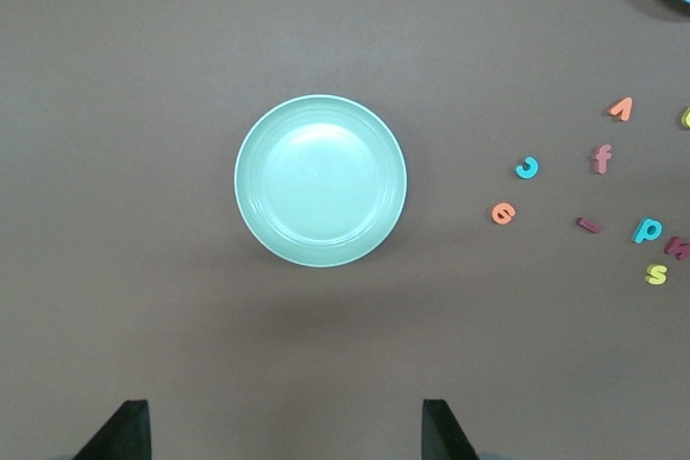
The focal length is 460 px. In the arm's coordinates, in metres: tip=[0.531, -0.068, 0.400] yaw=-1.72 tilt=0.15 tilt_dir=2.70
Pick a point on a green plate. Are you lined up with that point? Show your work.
Green plate: pixel (319, 177)
Going straight down, the gripper lands at: (322, 209)
Gap right in the picture ≈ -0.004 m
Gap up in the picture ≈ 0.038 m
Picture right, in the arm's axes = (cos(yaw), sin(yaw)) = (cos(-1.72), sin(-1.72)) = (-0.149, -0.989)
Picture up, in the arm's axes = (-sin(yaw), cos(yaw)) = (0.989, -0.149)
Move = gap right * picture right + gap up * picture up = -0.004 * (-0.149, -0.989) + 0.038 * (0.989, -0.149) = (0.038, -0.002) m
Target = tip + move = (0.531, -0.068) + (0.038, -0.002) = (0.569, -0.070) m
Distance to move = sqrt(0.038^2 + (-0.002)^2) = 0.038 m
Lined up (within 0.02 m)? 0.038 >= 0.02, so no
